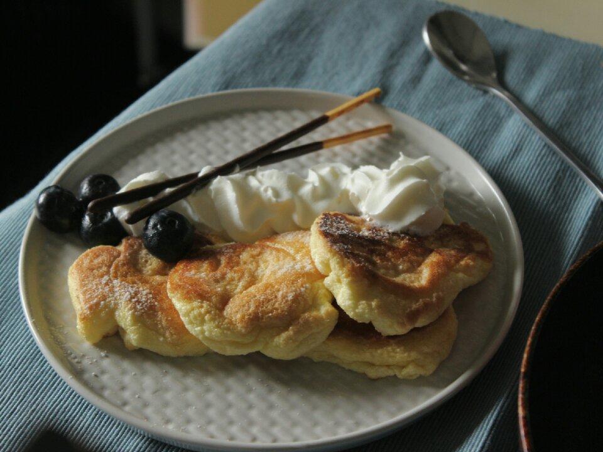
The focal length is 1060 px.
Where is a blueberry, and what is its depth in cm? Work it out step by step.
Position in the image: (168, 235)
Edge pixels: (150, 216), (185, 253)
Apparent span = sqrt((185 - 150)^2 + (253 - 216)^2) = 51 px
Actual span: about 2.0 cm
Depth = focal length * actual span / apparent span = 1060 * 2.0 / 51 = 41.6 cm
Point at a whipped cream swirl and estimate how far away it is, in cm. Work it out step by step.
Position in the image: (309, 199)
Edge pixels: (113, 209), (442, 191)
Apparent span = sqrt((442 - 113)^2 + (209 - 191)^2) = 329 px
Actual span: about 13.6 cm
Depth = focal length * actual span / apparent span = 1060 * 13.6 / 329 = 43.8 cm
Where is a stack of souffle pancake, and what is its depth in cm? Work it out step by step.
Position in the image: (288, 294)
Edge pixels: (71, 300), (483, 278)
Apparent span = sqrt((483 - 71)^2 + (300 - 278)^2) = 413 px
Actual span: about 15.4 cm
Depth = focal length * actual span / apparent span = 1060 * 15.4 / 413 = 39.5 cm
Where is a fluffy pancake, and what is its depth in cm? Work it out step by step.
Position in the image: (396, 270)
Edge pixels: (314, 261), (485, 276)
Apparent span = sqrt((485 - 314)^2 + (276 - 261)^2) = 172 px
Actual span: about 6.5 cm
Depth = focal length * actual span / apparent span = 1060 * 6.5 / 172 = 40.1 cm
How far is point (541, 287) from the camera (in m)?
0.44
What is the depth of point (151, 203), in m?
0.43
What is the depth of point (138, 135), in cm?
48.6
